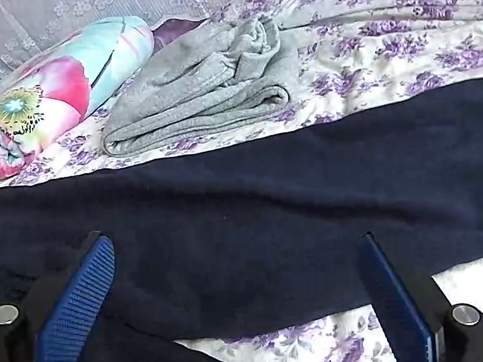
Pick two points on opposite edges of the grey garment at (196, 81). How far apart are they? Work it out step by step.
Actual size ≈ 23.6 cm
Opposite edges: (115, 103), (297, 55)
Size in pixels = √((297 − 115)² + (103 − 55)²) = 188 px
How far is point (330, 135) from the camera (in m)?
0.293
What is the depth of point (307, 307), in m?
0.176
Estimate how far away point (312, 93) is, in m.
0.423
